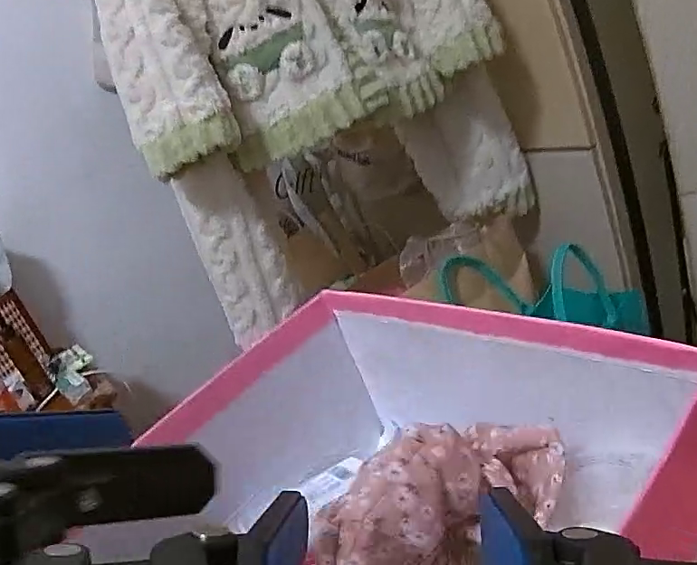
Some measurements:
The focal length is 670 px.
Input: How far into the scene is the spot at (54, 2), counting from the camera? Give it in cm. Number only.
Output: 125.6
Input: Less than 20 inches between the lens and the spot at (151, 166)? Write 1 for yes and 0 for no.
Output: 0
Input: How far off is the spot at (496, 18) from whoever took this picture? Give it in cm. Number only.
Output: 105.3
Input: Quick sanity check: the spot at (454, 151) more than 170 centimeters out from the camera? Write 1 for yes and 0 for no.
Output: 0
